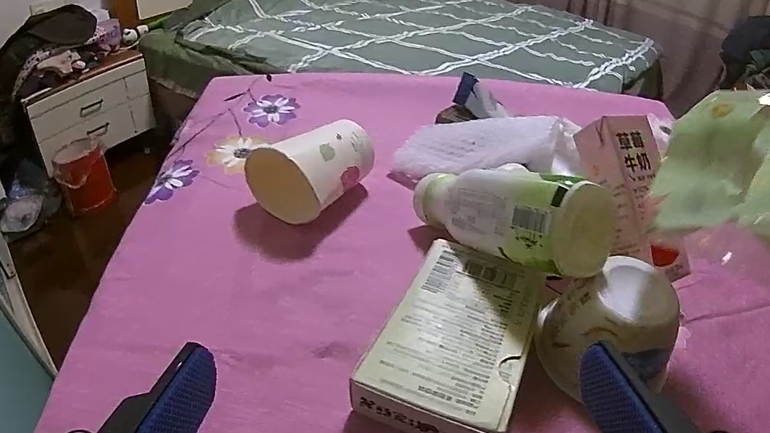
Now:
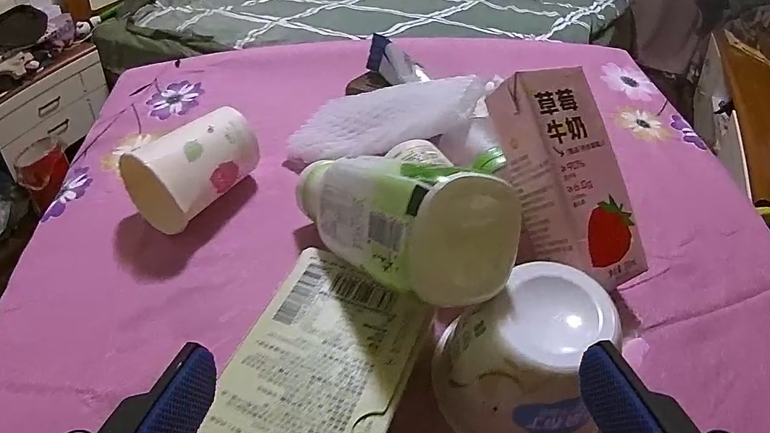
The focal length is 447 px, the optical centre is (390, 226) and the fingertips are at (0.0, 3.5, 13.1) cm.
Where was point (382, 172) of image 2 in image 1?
[520, 178]
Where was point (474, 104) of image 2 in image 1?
[558, 138]
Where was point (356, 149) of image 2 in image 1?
[460, 168]
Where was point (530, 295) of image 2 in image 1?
[618, 277]
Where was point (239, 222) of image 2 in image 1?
[356, 220]
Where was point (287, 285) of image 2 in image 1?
[427, 265]
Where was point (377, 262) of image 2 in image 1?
[520, 243]
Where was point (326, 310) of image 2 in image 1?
[463, 284]
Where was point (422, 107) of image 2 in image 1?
[514, 138]
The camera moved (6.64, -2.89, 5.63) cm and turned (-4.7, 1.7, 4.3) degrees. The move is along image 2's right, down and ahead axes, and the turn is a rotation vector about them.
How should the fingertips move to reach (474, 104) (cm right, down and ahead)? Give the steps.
Same point in image 1: (558, 138)
Lens distortion: too large to triangulate
Depth ≈ 30.5 cm
Right of the camera ≈ 6.0 cm
Down from the camera ≈ -8.7 cm
Offset = (right, down, depth) − fingertips = (6.0, -8.7, 30.5) − (0.0, 3.5, 13.1) = (6.0, -12.2, 17.4) cm
Between the fingers? no
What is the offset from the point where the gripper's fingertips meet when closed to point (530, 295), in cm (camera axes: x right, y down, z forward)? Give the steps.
Same point in image 1: (618, 277)
Lens distortion: too large to triangulate
Depth ≈ 18.2 cm
Right of the camera ≈ 6.0 cm
Down from the camera ≈ 2.9 cm
Offset = (right, down, depth) − fingertips = (6.0, 2.9, 18.2) − (0.0, 3.5, 13.1) = (6.0, -0.6, 5.1) cm
Between the fingers? no
